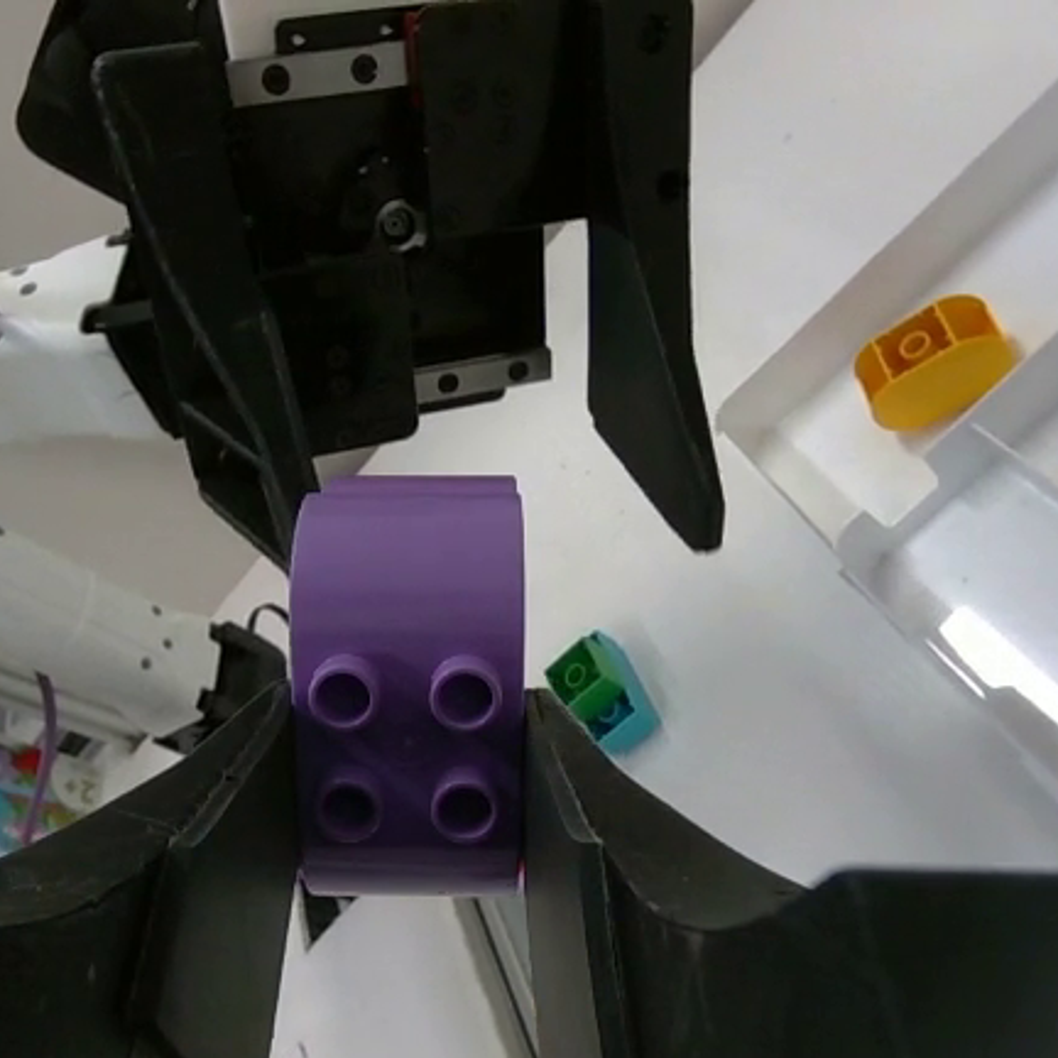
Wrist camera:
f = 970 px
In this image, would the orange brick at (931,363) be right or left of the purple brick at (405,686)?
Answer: right
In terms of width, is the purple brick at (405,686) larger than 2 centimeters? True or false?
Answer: true
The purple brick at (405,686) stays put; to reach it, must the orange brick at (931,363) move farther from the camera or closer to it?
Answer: closer
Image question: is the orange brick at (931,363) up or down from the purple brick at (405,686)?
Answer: up
